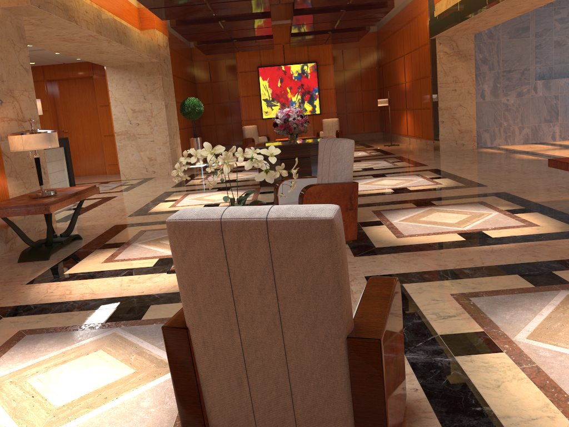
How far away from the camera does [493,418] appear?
1.91 m

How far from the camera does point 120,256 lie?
4.84 meters

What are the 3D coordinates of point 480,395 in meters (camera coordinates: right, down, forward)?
(0.82, 0.85, 2.07)

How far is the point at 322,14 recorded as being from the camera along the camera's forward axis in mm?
10627

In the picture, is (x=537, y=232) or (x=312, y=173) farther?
(x=312, y=173)

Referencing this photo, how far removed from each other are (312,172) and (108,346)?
594cm

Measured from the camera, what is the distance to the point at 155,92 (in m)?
11.9

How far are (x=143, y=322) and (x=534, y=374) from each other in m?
2.23

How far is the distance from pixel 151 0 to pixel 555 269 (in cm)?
731

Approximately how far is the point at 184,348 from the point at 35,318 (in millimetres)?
2240

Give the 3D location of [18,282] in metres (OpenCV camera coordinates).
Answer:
(-2.31, 0.76, 4.26)

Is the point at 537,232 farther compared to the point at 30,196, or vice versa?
the point at 30,196

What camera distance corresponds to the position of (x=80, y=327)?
316cm

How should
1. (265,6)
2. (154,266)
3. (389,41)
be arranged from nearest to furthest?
(154,266) → (265,6) → (389,41)

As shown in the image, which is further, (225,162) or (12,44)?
(12,44)

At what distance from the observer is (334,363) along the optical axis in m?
1.49

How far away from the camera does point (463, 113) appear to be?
1203 centimetres

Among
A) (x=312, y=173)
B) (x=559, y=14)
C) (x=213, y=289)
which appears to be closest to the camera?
(x=213, y=289)

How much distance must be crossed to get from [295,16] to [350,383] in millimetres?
10067

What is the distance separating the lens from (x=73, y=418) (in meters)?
2.16

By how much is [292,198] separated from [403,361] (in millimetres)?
3079

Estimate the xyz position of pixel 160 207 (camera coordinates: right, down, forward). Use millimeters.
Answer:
(-1892, 204, 7533)

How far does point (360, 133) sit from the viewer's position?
19.0 m
